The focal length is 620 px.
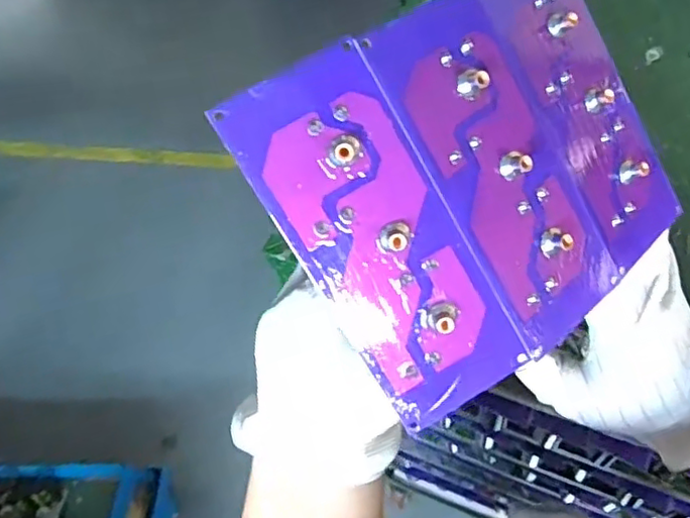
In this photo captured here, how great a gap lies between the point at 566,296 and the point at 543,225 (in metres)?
0.030

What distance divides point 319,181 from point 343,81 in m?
0.035

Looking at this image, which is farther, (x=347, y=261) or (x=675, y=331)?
(x=675, y=331)

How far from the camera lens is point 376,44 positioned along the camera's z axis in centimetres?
20.9

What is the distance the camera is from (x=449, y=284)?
0.749ft

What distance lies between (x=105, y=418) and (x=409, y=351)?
1.700 m

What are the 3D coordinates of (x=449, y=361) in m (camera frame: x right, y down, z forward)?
(0.041, 0.038, 0.236)

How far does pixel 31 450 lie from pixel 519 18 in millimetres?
1774

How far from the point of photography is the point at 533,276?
235 mm

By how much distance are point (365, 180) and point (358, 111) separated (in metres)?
0.024

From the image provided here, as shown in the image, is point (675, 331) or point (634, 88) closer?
point (675, 331)

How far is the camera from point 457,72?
8.60 inches

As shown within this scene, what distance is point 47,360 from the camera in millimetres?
1763

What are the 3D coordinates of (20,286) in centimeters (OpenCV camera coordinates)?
(-78.8, 5.1, 175.0)

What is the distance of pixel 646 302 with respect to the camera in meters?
0.269

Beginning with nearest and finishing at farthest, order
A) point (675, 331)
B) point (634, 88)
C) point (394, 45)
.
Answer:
point (394, 45), point (675, 331), point (634, 88)

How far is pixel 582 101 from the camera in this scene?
0.241 metres

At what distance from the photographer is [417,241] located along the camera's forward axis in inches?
8.81

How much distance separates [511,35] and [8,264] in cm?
176.5

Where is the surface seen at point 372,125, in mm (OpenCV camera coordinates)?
(11, -47, 212)

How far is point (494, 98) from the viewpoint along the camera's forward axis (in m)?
0.223

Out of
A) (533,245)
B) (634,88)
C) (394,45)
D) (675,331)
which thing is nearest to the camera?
(394,45)
